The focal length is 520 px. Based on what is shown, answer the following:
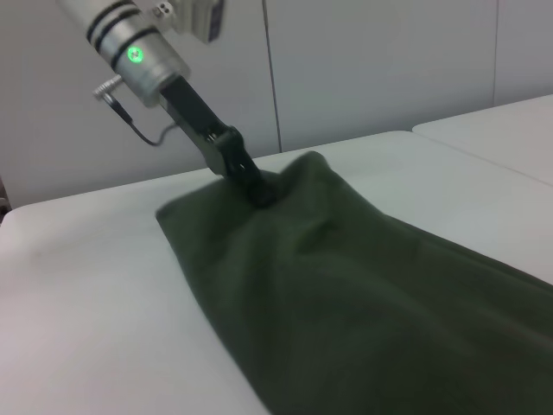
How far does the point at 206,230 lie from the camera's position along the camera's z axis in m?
0.525

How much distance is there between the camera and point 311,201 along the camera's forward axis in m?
0.541

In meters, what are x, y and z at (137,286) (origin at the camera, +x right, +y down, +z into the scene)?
(-0.128, 0.070, 0.469)

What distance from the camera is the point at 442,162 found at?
2.199 feet

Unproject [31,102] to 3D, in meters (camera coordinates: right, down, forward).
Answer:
(-0.324, -0.138, 0.685)

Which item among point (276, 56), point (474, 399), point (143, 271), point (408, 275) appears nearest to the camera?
point (474, 399)

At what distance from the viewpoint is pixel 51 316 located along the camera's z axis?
0.439 meters

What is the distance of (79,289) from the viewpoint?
47.6cm

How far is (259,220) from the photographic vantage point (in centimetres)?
53.4

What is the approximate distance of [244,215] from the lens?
545mm

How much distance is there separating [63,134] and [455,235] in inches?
20.56

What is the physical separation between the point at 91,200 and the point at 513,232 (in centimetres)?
50.6

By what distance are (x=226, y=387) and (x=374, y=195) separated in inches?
12.57

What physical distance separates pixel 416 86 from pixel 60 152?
552 mm

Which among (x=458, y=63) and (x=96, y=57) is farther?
(x=458, y=63)

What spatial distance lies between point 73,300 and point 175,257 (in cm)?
9.9

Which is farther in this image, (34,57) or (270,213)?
(34,57)

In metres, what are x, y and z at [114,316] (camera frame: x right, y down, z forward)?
(-0.136, 0.088, 0.430)

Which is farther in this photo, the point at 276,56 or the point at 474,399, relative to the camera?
the point at 276,56

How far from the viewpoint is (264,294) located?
0.417 metres

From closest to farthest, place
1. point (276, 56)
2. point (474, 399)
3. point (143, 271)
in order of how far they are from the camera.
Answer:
point (474, 399), point (143, 271), point (276, 56)

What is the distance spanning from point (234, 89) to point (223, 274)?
0.396 m

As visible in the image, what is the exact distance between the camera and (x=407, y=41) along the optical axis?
0.822m
